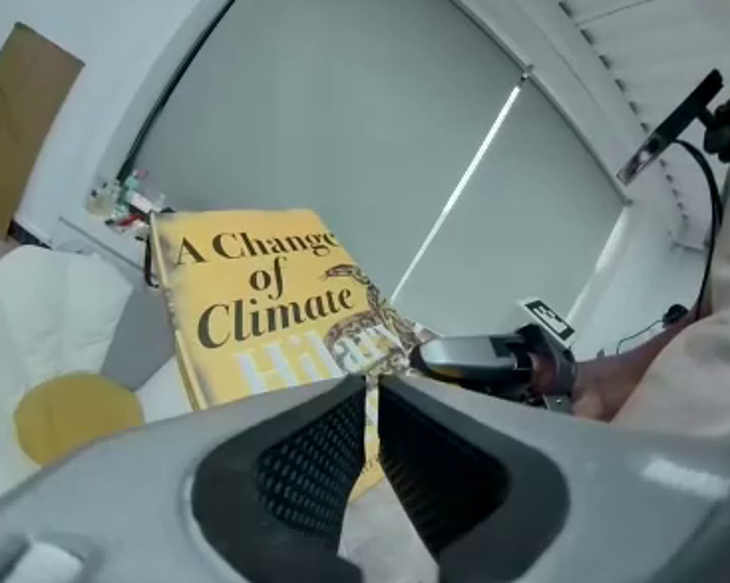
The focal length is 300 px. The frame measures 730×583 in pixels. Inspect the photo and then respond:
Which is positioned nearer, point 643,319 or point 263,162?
point 263,162

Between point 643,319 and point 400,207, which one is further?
point 643,319

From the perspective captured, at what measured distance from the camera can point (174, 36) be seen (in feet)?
3.203

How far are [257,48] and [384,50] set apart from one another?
73.4 cm

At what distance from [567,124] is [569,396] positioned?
2.493 metres

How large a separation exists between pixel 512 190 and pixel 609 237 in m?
1.381

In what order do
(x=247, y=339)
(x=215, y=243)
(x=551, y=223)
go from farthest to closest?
(x=551, y=223), (x=215, y=243), (x=247, y=339)

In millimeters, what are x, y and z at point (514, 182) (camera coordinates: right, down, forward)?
(1052, -741, 1859)

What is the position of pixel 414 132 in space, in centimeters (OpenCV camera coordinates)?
(29.4, -94.1, 159.9)

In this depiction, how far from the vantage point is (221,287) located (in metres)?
0.200

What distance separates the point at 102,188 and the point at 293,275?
161.9 centimetres

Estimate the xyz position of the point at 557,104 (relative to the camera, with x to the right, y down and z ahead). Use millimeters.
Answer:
(1448, -1342, 1695)

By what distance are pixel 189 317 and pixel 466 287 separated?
205.6 centimetres

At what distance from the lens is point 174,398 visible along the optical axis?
88.1 cm

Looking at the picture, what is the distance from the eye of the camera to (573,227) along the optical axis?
214.8cm

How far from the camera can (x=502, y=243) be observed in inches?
79.15

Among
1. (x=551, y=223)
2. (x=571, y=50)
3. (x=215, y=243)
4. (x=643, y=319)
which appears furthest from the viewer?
(x=643, y=319)

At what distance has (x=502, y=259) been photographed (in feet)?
6.752

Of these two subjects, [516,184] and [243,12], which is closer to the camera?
[243,12]

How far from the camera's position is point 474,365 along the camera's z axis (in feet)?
0.696

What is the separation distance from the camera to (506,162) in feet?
5.876

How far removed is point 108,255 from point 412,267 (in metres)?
1.713

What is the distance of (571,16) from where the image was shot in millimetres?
1181
